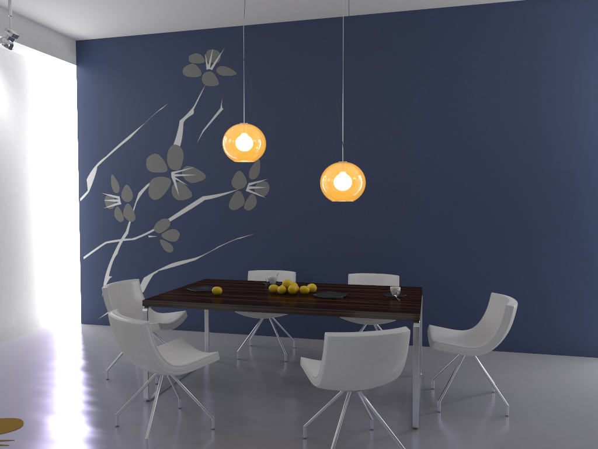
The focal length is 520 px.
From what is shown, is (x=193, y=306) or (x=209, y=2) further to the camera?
(x=209, y=2)

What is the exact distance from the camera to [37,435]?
3388 millimetres

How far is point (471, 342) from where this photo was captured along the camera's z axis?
3920 mm

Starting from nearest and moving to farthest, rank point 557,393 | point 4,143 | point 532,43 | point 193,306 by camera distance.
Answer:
point 193,306
point 557,393
point 532,43
point 4,143

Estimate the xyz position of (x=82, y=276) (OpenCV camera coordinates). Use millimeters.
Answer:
(-2701, 645, 6464)

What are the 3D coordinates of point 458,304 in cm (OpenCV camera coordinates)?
(165, 83, 536)

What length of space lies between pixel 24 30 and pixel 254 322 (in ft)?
13.2

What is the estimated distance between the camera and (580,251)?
16.6 feet

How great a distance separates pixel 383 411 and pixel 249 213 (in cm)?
284

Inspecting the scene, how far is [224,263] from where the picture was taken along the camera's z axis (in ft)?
19.6

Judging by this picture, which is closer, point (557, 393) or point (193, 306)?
point (193, 306)

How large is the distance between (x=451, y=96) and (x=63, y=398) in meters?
4.49

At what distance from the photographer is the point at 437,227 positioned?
538 cm

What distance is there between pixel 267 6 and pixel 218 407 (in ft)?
12.6

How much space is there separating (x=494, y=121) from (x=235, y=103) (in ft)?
9.15

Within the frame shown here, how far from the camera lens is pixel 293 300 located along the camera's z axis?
388cm

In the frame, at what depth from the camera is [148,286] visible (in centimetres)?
624

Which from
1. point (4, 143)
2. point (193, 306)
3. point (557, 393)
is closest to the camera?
point (193, 306)

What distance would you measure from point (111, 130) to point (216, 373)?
3.36 metres

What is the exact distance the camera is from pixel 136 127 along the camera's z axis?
20.3 feet

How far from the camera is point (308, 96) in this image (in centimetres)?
566

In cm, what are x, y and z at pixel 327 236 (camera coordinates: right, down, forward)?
(31, 13, 567)
